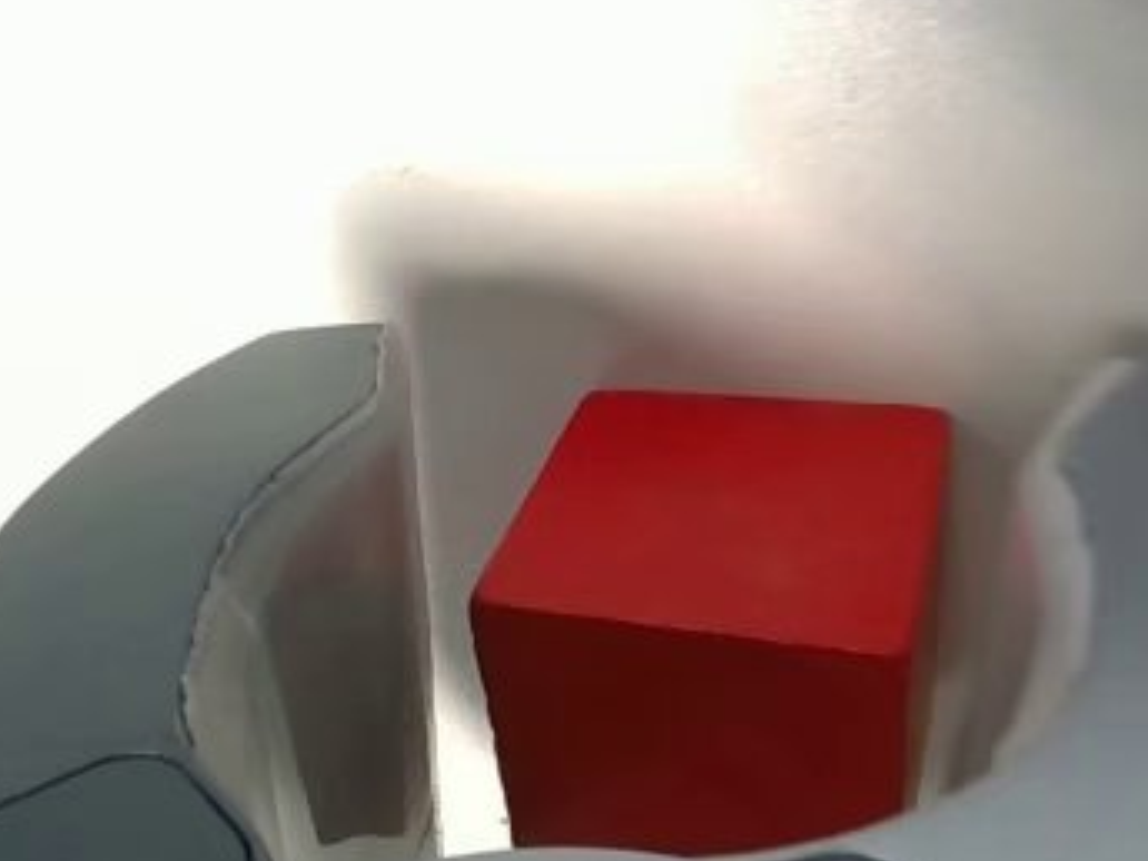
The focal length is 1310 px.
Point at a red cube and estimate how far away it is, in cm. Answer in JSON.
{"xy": [705, 592], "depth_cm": 11.8}
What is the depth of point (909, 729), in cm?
11.4
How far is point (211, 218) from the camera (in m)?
0.163
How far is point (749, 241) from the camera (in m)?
0.136
